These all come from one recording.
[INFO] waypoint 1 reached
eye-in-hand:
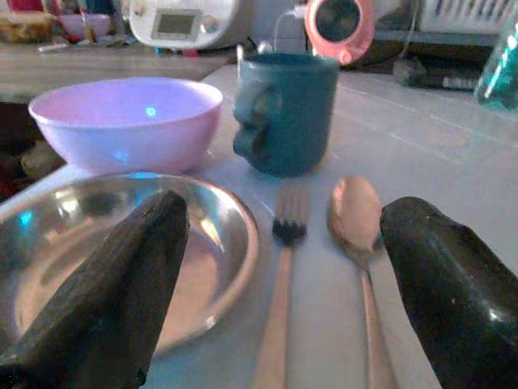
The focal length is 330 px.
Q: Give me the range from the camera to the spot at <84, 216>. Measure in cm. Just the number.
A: 20.3
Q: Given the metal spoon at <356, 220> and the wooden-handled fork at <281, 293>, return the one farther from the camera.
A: metal spoon
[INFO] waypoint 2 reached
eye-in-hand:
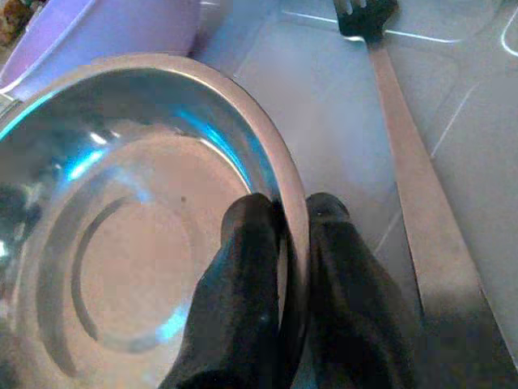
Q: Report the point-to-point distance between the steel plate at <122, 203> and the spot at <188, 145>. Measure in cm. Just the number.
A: 3.9
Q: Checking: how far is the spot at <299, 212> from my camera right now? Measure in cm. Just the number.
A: 7.8
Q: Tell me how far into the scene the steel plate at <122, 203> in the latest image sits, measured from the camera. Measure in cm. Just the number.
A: 14.2
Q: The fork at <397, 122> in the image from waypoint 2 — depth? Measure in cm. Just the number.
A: 11.3
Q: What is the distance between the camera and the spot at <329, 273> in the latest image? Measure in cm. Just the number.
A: 6.3
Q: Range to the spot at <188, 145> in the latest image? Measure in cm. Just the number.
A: 13.8
